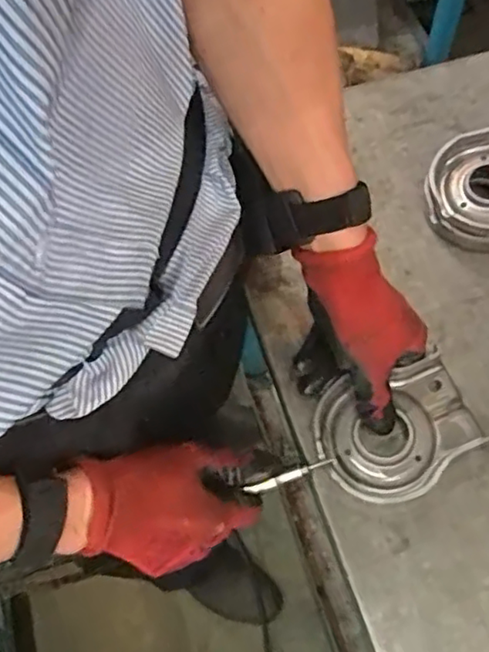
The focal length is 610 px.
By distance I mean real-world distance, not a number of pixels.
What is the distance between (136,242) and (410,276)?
1.029 ft

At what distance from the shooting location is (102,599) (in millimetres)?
1109

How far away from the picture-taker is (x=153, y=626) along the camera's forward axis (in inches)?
43.15

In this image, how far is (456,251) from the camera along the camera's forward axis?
53.5 cm

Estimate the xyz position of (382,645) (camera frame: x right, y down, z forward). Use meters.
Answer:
(0.095, 0.219, 0.409)

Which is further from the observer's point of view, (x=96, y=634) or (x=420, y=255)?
(x=96, y=634)

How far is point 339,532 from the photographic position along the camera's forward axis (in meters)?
0.44

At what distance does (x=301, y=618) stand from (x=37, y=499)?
33.51 inches

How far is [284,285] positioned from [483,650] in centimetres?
31.7

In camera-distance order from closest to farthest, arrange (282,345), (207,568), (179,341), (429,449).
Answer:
(179,341) → (429,449) → (282,345) → (207,568)

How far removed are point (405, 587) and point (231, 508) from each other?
13.6 centimetres

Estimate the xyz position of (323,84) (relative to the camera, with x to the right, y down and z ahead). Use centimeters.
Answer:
(4.4, -13.4, 33.4)

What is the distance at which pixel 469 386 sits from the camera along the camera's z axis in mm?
483

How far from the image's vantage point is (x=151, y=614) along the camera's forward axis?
1103 millimetres

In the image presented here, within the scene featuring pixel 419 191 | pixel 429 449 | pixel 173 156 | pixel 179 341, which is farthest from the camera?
pixel 419 191

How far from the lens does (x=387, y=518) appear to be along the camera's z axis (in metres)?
0.44

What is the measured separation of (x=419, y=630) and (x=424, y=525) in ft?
0.23

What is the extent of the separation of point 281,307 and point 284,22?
0.835 ft

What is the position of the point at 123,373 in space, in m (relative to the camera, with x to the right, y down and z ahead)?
(-0.067, 0.026, 0.354)

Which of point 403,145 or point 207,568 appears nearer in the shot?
point 403,145

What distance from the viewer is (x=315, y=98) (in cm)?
33.5

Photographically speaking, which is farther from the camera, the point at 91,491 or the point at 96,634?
the point at 96,634

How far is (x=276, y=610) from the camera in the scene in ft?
3.56
